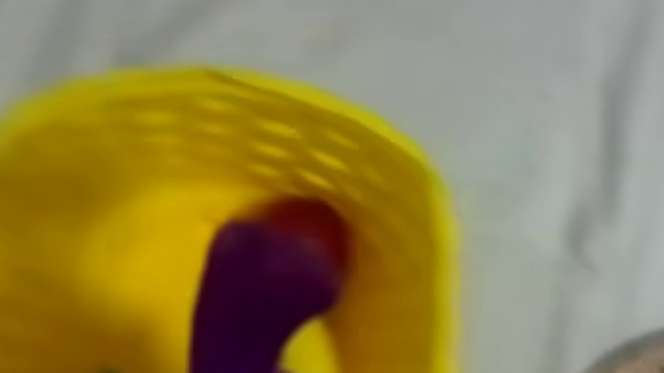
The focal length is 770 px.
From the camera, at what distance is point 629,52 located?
45.3 cm

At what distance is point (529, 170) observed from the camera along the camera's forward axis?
0.42 m

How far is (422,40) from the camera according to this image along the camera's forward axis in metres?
0.44

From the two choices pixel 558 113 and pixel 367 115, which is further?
pixel 558 113

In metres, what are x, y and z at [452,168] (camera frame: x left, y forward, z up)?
(-0.066, 0.419, 0.010)

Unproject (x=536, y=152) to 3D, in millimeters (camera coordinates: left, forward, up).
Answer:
(-118, 428, 21)

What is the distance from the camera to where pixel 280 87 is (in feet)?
1.06

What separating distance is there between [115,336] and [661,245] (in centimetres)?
31.3

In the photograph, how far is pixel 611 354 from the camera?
40.3 centimetres

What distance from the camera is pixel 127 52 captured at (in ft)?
1.35

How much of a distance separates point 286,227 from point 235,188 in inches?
1.36

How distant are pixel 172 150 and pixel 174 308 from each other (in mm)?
80

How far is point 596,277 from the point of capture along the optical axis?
0.41 metres

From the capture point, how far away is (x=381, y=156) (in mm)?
320

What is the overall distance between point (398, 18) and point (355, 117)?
0.14 m

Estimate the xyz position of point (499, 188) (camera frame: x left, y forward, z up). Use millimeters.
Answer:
(-93, 420, 0)

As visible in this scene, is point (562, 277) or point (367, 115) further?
point (562, 277)

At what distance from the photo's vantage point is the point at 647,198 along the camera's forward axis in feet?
1.41

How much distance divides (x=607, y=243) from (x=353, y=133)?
0.609 ft

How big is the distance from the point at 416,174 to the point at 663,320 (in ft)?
0.70
